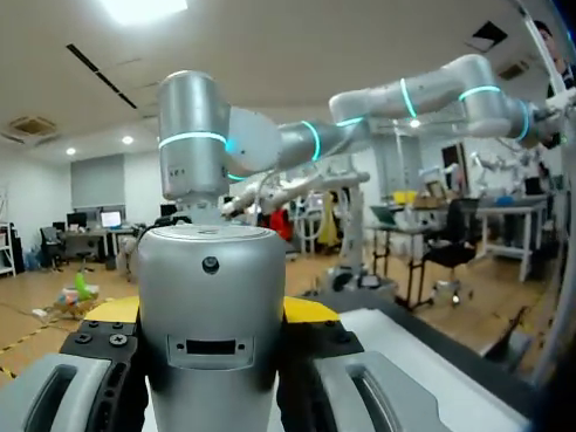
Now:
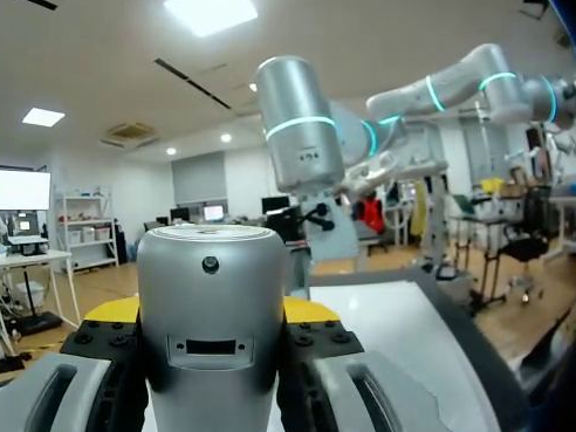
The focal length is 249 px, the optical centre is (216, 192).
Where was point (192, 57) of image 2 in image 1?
[107, 47]
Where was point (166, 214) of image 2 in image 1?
[63, 219]
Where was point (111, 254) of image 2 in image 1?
[8, 263]
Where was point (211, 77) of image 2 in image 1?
[122, 72]
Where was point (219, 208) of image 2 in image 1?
[116, 215]
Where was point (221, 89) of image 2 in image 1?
[130, 86]
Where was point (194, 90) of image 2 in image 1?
[102, 85]
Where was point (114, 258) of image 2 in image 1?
[10, 267]
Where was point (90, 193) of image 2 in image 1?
out of view
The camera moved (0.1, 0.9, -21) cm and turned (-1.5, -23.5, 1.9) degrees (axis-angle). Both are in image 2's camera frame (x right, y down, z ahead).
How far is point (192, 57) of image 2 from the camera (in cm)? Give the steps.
Match in image 1: (107, 47)
Lens distortion: too large to triangulate
Depth by eye ≈ 240.4 cm
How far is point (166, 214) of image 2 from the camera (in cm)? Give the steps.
Match in image 1: (63, 219)
Lens distortion: too large to triangulate
Depth by eye ≈ 602.0 cm
